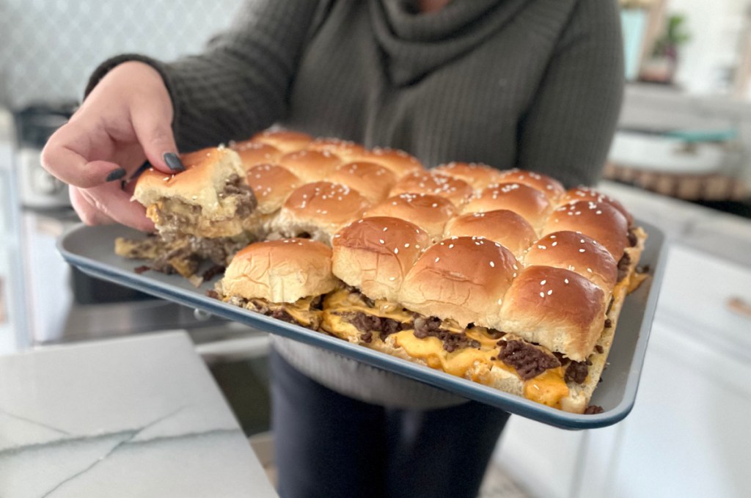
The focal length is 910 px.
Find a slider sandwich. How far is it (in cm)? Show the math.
Pixel: (194, 213)
Opposite edges: (138, 258), (243, 168)
Size in pixels = √((243 - 138)² + (258 - 168)²) = 138 px
Actual size ≈ 8.8 cm
Distance = focal length × actual size / size in pixels = 910 × 8.8 / 138 = 58.0 cm
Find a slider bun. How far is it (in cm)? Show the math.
Pixel: (281, 271)
Opposite edges: (224, 276), (331, 266)
Size in pixels = √((331 - 224)² + (276 - 266)²) = 107 px
Actual size ≈ 6.4 cm
Distance = focal length × actual size / size in pixels = 910 × 6.4 / 107 = 54.4 cm
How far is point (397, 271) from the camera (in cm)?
53.6
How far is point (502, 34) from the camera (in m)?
0.747
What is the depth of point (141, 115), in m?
0.579
